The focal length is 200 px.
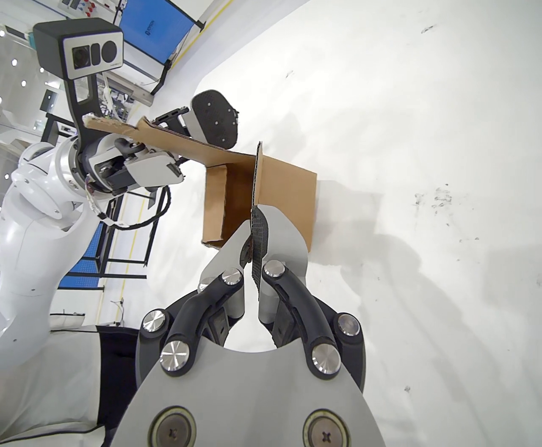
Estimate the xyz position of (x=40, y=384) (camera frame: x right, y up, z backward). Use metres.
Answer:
(-0.561, -0.416, -0.489)

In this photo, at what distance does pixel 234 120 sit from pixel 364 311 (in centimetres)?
21.6

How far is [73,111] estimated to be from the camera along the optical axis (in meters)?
0.187

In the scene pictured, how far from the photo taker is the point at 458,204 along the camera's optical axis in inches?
5.33

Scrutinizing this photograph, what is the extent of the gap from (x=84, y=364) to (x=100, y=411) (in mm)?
141

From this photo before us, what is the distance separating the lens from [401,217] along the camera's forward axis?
162 millimetres

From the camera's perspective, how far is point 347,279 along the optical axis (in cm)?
18.5

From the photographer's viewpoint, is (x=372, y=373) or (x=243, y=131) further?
(x=243, y=131)

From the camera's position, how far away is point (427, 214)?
0.489 ft

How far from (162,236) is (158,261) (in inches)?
2.49

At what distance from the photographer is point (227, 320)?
0.086m

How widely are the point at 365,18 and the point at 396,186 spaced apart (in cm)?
21.3

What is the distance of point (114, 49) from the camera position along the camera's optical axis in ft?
0.564

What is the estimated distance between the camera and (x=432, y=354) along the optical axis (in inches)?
5.17

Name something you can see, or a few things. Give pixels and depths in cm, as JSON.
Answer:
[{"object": "carton", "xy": [280, 190], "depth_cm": 17.3}]

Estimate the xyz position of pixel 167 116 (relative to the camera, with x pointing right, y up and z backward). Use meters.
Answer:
(-0.088, 0.105, -0.199)

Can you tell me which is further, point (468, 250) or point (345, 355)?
point (468, 250)

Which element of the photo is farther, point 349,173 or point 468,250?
point 349,173
